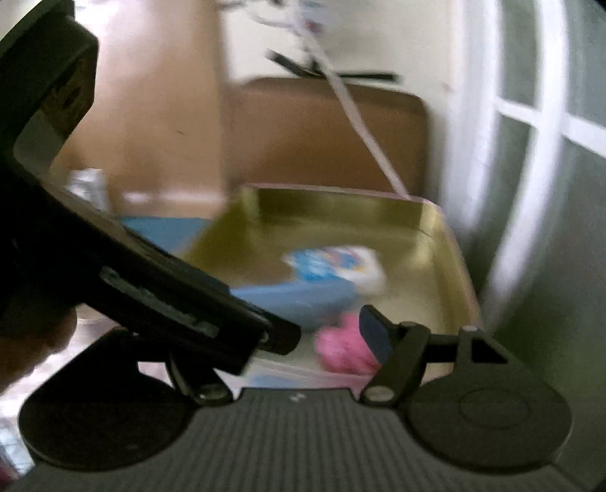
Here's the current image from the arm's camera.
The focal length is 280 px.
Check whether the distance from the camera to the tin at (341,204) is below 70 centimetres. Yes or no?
yes
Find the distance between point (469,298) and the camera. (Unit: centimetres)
Around 23.7 centimetres.
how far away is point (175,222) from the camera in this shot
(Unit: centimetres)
53.3 centimetres or so.
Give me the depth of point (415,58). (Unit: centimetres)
38.0 centimetres.
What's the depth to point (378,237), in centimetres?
It's 44.1 centimetres away.
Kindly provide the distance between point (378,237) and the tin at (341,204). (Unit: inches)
Approximately 3.1 inches.
